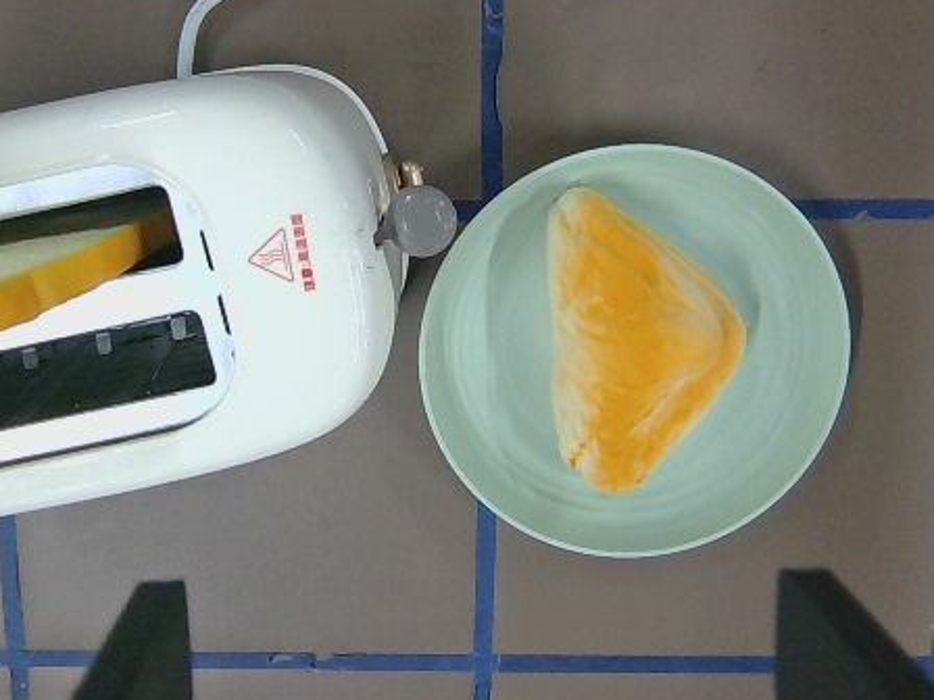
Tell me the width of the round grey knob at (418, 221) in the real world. Just about 2.3 centimeters.
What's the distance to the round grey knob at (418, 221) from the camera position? It's 31.8 centimeters away.
